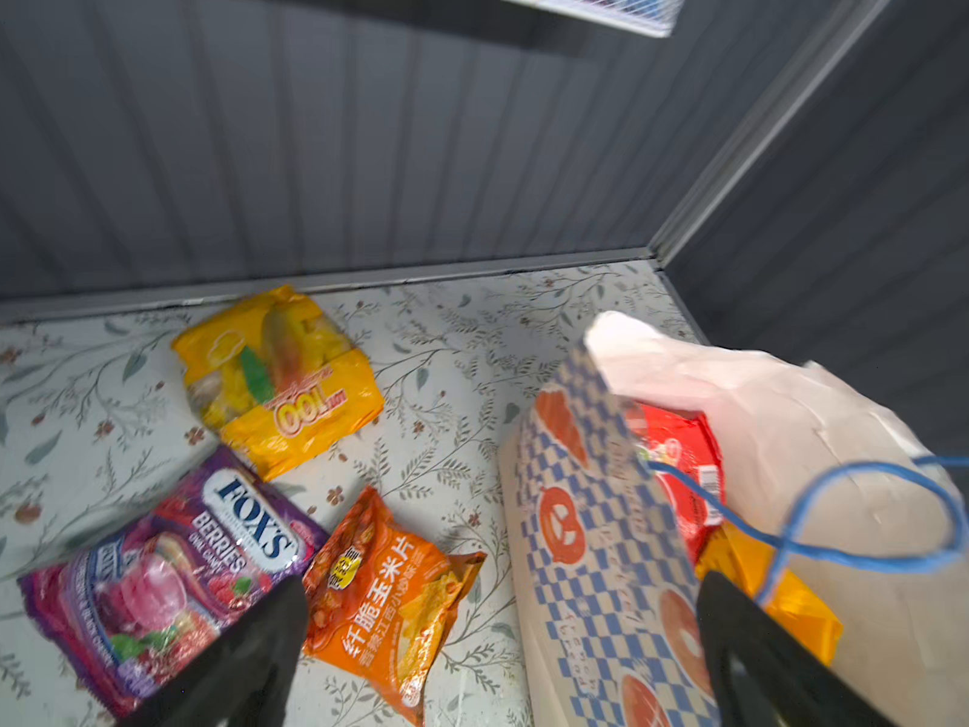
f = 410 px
From the camera's view, would pushing the purple packet at <131, 607> on its right side make it slide toward the yellow packet at <280, 382>? No
Plotting raw top-origin pixel (x, y) centers on a standard y-up chart, which point sits nearer the chart's bottom, the orange packet at <385, 586> or the yellow packet at <280, 382>? The yellow packet
After turning the image 90 degrees counterclockwise, is the purple packet at <131, 607> below or above the orange packet at <385, 586>? Below
From the camera's view, to catch the orange packet at <385, 586> before it topples sideways into the red packet at <676, 440>, put the support on its left or right side? Right
